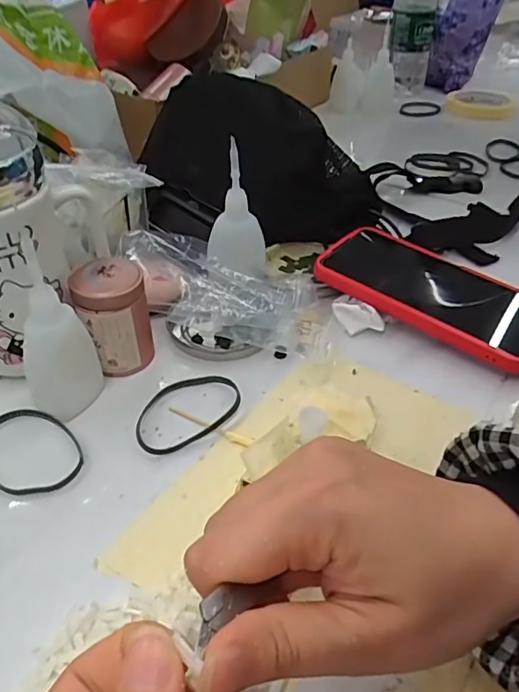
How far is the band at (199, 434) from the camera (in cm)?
33.1
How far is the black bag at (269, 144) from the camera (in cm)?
48.0
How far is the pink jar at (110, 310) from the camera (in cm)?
35.1
